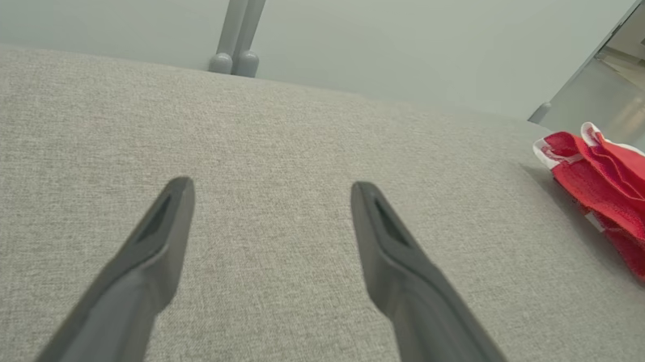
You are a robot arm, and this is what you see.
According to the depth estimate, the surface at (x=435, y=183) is 32.5 cm from the camera.
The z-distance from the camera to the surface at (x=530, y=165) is 44.3 cm.
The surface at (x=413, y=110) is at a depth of 45.1 cm.
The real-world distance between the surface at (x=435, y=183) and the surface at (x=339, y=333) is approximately 17.4 cm.
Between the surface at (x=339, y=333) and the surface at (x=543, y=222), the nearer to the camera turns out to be the surface at (x=339, y=333).
